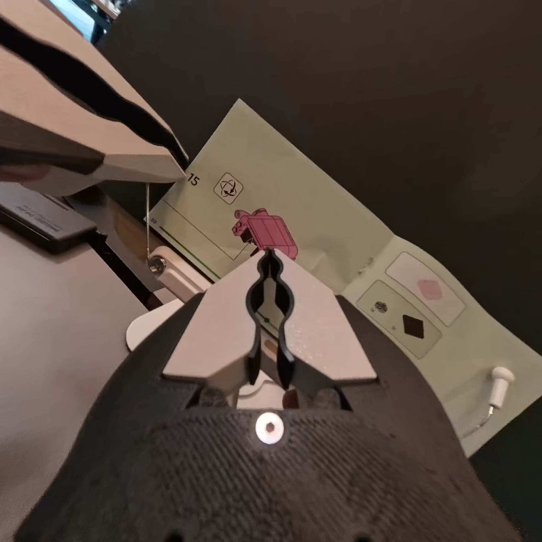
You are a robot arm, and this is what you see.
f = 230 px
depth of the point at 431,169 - 139 millimeters.
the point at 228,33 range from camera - 141 millimeters.
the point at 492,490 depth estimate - 156 millimeters.
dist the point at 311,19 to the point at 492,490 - 330 millimeters.
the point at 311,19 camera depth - 138 millimeters.
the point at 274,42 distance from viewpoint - 140 millimeters.
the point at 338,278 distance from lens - 143 millimeters.
